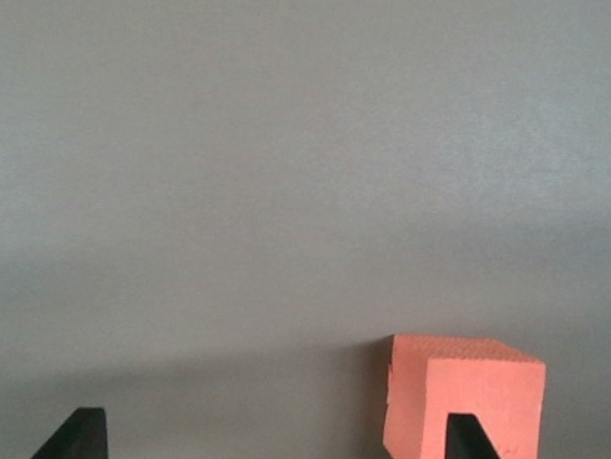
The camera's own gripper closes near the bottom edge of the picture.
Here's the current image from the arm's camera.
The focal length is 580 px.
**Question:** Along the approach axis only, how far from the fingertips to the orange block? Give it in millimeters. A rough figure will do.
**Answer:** 96 millimeters

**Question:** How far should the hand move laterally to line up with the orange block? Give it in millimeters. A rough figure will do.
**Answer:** right by 69 millimeters

